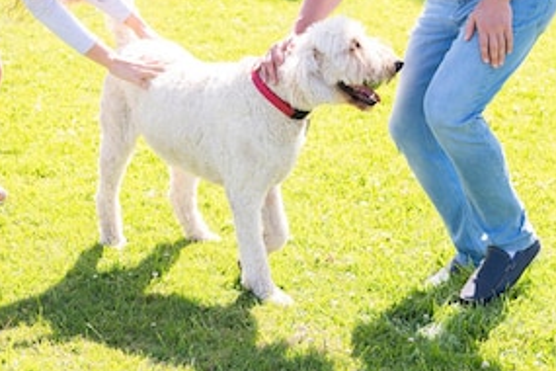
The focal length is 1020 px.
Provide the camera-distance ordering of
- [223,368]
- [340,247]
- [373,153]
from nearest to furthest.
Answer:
1. [223,368]
2. [340,247]
3. [373,153]

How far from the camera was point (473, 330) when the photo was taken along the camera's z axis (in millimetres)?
4393

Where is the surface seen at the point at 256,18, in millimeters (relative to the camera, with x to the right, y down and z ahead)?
(-179, -1390, 8475)

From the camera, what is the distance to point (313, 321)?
182 inches

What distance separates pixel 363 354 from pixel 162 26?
4.75 meters

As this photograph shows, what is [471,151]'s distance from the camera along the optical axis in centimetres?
427

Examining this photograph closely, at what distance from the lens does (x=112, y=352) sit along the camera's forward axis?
4436 millimetres

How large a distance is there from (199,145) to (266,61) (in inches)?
21.2

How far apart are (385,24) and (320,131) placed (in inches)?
81.0

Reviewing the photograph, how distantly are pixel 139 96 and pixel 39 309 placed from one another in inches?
42.8

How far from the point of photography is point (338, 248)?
17.2 ft

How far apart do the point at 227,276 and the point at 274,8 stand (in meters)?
4.14

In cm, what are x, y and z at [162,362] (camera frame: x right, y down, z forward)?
(-48, 73, 436)

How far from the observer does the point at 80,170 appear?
6153mm

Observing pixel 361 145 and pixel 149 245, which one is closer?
pixel 149 245

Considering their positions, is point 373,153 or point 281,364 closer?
point 281,364

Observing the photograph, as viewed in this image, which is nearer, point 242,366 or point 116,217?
point 242,366

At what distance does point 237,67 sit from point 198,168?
0.52 m

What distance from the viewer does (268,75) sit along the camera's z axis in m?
4.47

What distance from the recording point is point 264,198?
4812 millimetres

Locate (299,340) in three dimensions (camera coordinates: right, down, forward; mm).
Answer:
(95, 666, 4474)

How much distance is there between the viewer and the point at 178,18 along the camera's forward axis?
859 cm

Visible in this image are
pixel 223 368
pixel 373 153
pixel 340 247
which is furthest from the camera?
pixel 373 153
